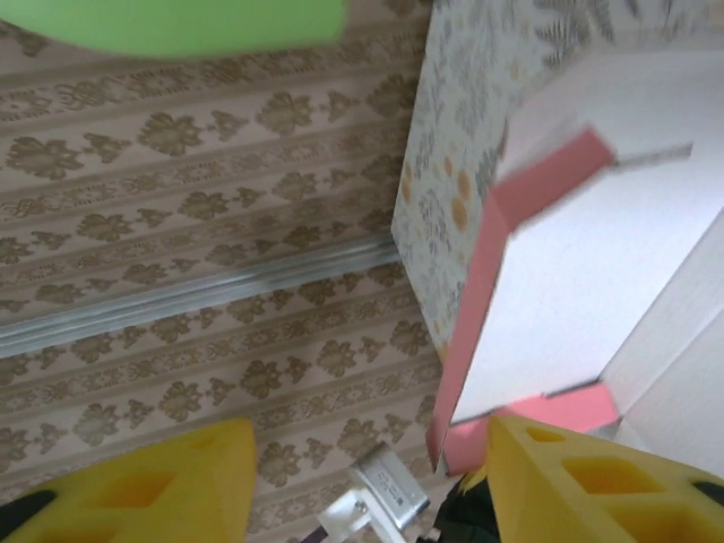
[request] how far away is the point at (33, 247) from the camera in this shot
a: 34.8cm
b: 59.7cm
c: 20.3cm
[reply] b
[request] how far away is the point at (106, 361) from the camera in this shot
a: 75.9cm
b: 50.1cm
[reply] a
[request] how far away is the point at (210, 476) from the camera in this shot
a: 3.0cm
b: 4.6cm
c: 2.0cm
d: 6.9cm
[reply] d
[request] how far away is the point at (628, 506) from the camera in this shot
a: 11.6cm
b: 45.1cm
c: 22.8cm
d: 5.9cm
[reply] d
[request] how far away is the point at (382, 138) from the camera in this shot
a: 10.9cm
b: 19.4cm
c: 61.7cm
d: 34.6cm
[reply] c
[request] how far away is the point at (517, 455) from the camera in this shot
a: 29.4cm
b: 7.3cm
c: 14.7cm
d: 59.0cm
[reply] b
